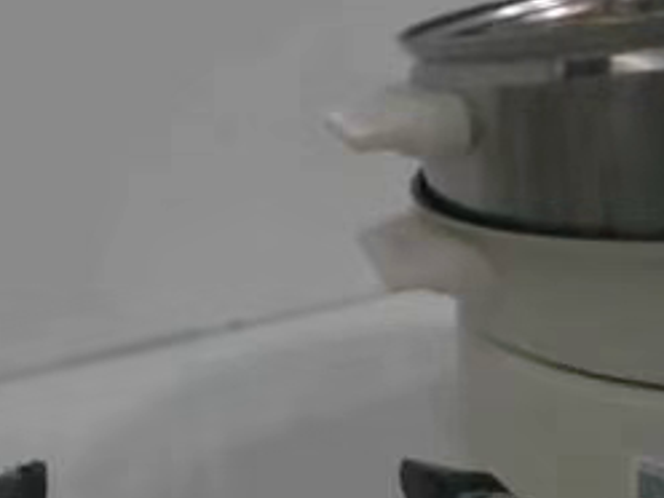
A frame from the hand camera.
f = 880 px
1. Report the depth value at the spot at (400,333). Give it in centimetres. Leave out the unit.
65.1
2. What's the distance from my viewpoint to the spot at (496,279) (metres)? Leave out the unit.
0.359
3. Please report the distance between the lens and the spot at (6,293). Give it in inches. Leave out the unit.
26.5
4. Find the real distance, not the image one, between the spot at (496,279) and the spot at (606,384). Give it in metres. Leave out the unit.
0.055
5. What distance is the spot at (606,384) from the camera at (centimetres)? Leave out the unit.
34.0
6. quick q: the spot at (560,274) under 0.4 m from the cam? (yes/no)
yes
